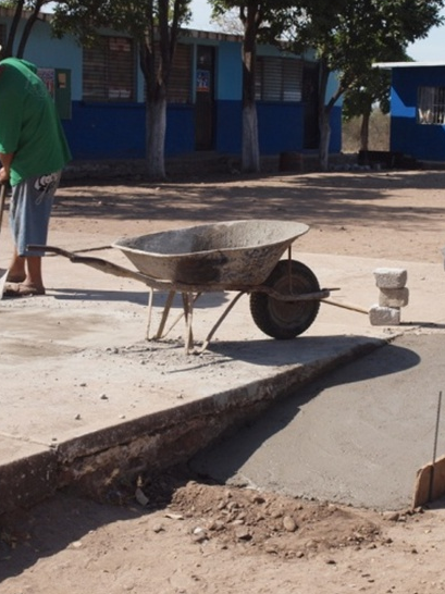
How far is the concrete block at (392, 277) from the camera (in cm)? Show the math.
Edge pixels: (374, 277), (407, 277)
Actual size ≈ 23.6 cm
Apparent size = 407 − 374 = 33 px
Focal length ≈ 1130 px
Depth = focal length × actual size / apparent size = 1130 × 23.6 / 33 = 808.1 cm
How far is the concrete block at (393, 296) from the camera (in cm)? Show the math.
Edge pixels: (378, 298), (408, 298)
Actual size ≈ 21.5 cm
Apparent size = 408 − 378 = 30 px
Depth = focal length × actual size / apparent size = 1130 × 21.5 / 30 = 809.8 cm
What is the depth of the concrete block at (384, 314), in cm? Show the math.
Edge pixels: (368, 315), (401, 315)
Actual size ≈ 22.8 cm
Apparent size = 401 − 368 = 33 px
Depth = focal length × actual size / apparent size = 1130 × 22.8 / 33 = 780.7 cm
